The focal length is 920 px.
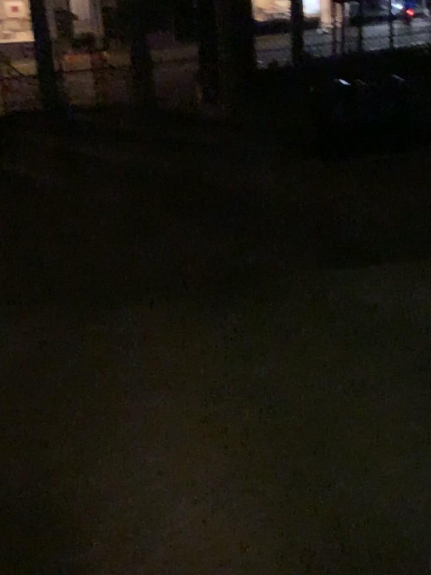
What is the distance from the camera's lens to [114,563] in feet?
7.82

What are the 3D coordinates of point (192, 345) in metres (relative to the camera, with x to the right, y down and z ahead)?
(-0.09, 0.23, 3.64)

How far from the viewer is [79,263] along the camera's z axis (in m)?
4.76

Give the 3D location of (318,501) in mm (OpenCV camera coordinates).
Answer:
(290, 607, 2577)

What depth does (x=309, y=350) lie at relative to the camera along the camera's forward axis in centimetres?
352

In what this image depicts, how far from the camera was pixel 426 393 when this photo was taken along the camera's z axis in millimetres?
3124

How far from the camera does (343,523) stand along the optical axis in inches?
97.2

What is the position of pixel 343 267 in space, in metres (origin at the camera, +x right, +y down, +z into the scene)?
(0.61, -0.09, 4.40)

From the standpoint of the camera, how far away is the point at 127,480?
2761 mm

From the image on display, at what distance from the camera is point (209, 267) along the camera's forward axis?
4.56m

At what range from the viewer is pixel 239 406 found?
3142 millimetres

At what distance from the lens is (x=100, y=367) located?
3513 mm
